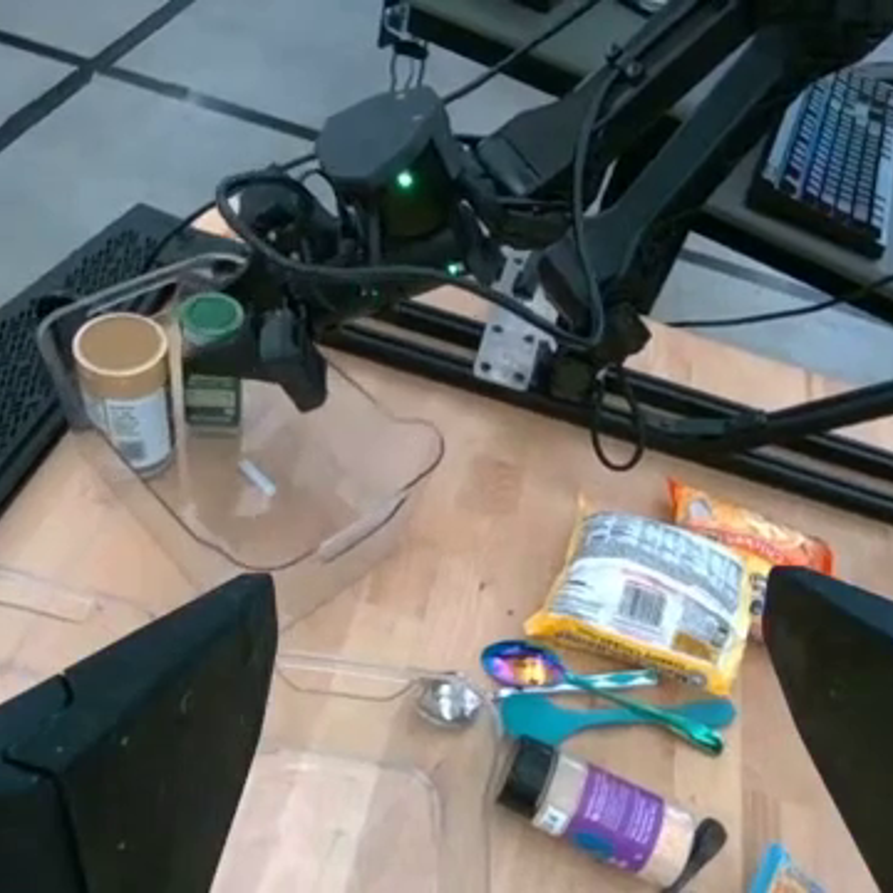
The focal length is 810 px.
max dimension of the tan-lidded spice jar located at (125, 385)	10 cm.
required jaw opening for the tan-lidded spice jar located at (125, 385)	6 cm.
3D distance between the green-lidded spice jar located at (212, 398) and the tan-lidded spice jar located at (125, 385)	9 cm.
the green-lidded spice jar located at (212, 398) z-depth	59 cm.
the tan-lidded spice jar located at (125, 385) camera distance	51 cm.
